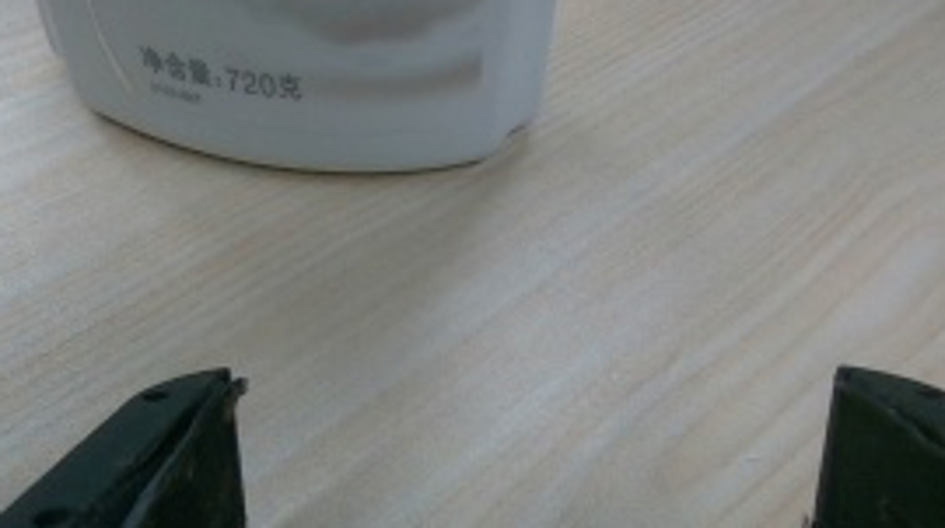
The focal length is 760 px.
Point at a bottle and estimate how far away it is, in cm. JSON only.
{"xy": [306, 50], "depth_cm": 13.4}
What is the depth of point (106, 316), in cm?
13.4
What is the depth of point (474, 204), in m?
0.159
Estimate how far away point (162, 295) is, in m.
0.138
